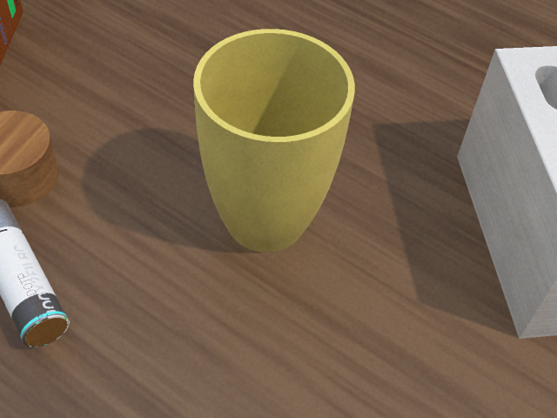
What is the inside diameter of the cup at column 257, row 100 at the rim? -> 5.3 centimetres
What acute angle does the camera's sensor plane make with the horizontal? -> 37°
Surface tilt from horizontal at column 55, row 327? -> 90°
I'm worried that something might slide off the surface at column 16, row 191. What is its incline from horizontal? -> 90°
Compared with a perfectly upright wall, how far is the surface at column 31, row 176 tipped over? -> 0°
